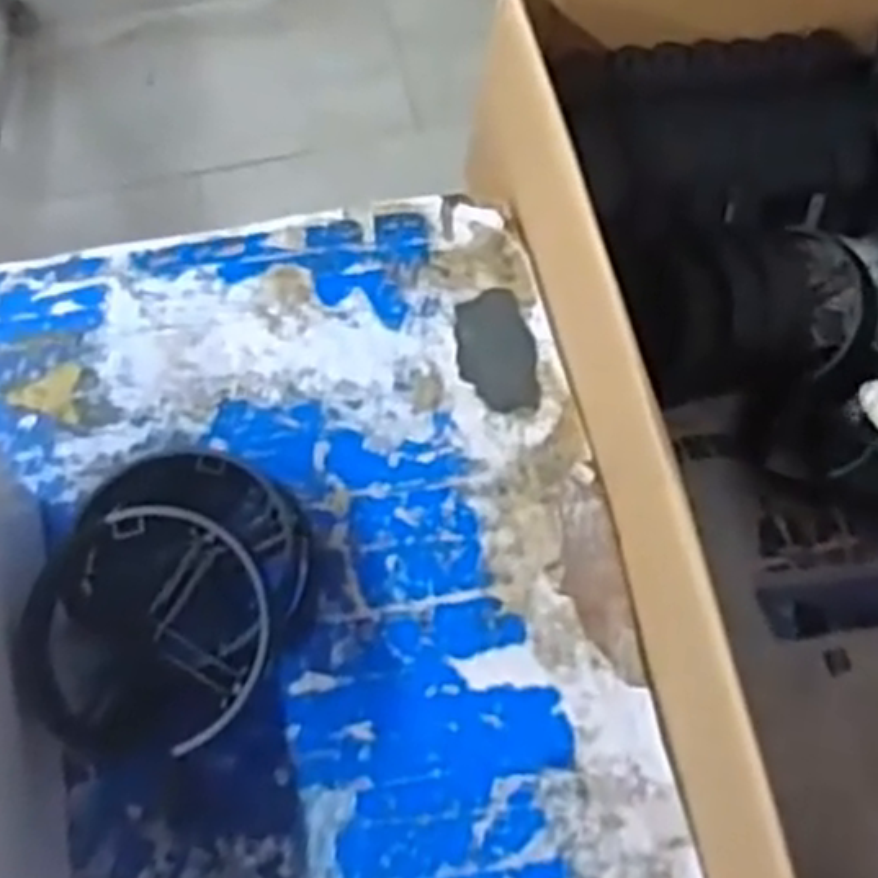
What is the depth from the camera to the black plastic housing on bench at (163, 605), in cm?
50.4
